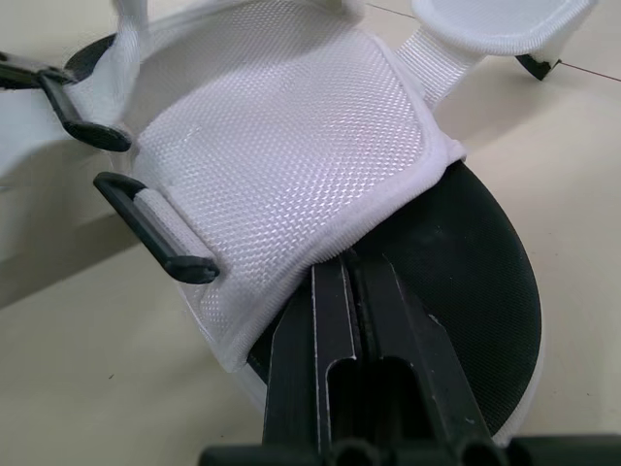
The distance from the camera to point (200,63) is 11.4cm.
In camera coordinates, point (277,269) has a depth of 8.1cm.
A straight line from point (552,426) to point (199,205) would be 10.7cm long.
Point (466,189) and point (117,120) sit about 10.1cm from each other.
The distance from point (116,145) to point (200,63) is 3.6cm.
